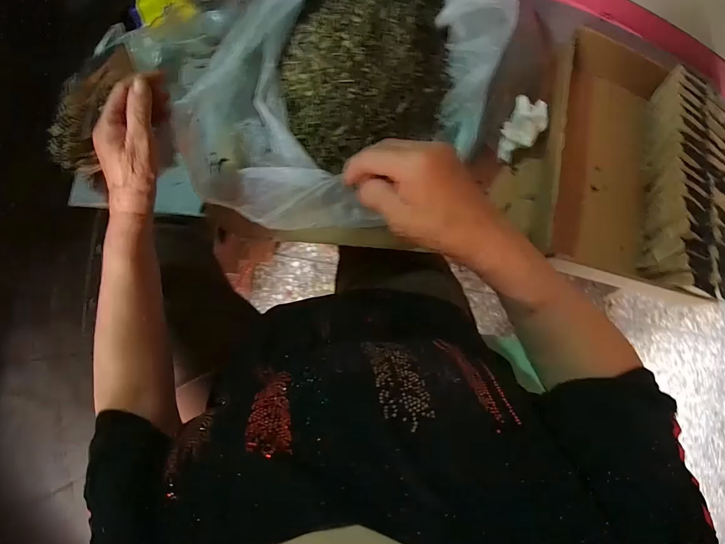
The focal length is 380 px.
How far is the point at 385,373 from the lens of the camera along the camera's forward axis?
0.210 m

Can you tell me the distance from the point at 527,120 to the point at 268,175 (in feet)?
0.960

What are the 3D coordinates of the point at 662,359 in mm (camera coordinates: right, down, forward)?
(918, 273, 900)

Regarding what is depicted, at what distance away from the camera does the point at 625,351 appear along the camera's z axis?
0.252 metres

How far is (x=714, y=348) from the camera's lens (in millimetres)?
894

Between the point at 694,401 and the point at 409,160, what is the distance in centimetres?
133.8

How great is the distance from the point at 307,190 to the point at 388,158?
0.392 feet

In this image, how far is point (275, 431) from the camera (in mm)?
199

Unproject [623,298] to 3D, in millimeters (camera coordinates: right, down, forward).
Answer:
(752, 73, 927)

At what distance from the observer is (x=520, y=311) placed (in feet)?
0.899

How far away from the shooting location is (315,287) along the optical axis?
0.972 meters

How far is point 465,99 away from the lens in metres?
0.368

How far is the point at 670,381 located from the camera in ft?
2.936

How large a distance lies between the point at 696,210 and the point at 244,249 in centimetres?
91.8

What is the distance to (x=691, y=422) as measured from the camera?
873 millimetres

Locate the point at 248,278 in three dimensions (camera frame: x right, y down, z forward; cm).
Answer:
(-30.4, 1.5, 97.9)

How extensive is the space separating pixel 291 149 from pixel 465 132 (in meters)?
0.182
